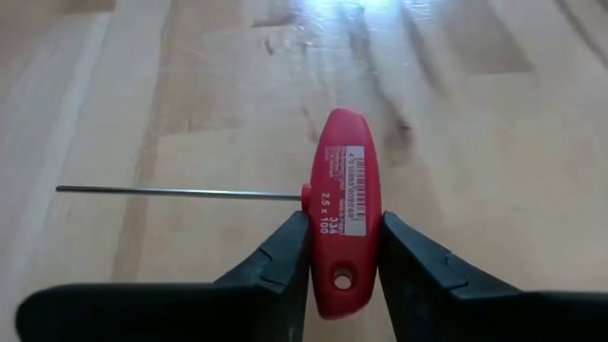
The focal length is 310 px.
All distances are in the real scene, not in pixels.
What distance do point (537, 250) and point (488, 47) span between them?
0.437 ft

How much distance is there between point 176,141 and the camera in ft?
0.52

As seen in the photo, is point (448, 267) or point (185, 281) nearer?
point (448, 267)

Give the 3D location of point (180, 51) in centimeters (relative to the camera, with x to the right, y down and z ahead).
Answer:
(-7.9, -7.7, 19.1)

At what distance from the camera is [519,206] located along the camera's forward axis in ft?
0.47

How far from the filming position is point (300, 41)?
19.7cm

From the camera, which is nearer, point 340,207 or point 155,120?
point 340,207

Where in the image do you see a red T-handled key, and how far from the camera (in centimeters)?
[343,214], 9.8 centimeters

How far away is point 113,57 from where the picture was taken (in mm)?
188

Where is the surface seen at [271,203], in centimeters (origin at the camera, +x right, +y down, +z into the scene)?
(-1.6, 1.3, 14.1)

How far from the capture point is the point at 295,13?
21.2 cm

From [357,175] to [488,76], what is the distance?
13.5 centimetres

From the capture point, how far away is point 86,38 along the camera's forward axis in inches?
7.73

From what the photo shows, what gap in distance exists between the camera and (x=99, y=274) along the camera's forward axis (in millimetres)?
125

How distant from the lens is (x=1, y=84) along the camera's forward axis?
0.576 feet

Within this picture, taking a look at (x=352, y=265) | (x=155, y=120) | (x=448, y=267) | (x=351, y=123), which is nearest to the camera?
(x=448, y=267)

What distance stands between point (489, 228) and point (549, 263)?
0.03 meters

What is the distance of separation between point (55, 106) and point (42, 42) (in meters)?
0.06
